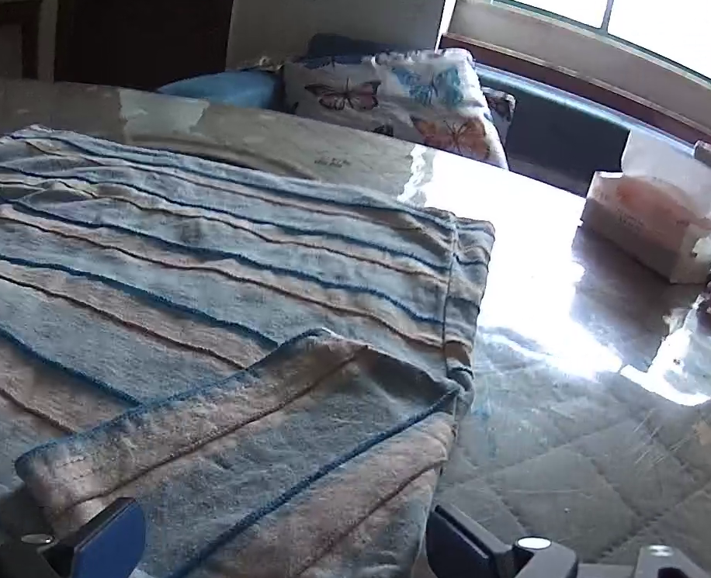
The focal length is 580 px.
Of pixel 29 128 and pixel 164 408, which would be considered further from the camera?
pixel 29 128

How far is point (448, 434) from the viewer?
0.669ft

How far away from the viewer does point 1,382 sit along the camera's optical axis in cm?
18.2

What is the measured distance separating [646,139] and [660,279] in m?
0.145

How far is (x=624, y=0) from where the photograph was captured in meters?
2.256

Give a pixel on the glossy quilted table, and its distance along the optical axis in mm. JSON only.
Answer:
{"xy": [635, 427], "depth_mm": 260}

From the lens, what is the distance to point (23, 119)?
21.25 inches

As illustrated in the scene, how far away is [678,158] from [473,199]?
21.5 centimetres

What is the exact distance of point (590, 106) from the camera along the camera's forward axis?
1.823 metres

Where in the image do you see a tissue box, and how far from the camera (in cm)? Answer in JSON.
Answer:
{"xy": [658, 217], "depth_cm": 47.4}

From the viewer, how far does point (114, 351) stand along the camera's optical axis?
0.706 ft

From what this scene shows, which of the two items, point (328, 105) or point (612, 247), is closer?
point (612, 247)

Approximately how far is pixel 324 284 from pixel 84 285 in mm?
120

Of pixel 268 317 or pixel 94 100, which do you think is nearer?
pixel 268 317

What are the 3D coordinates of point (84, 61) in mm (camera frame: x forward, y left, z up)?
(2347, 1211, 1109)

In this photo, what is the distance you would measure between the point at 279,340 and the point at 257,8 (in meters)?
2.087

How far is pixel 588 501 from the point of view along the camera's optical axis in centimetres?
20.7

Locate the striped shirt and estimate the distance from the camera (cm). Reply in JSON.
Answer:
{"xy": [161, 302], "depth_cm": 25.2}

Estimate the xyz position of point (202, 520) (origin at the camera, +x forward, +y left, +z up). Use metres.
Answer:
(0.154, 0.044, -0.067)

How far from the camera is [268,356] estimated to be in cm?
22.6
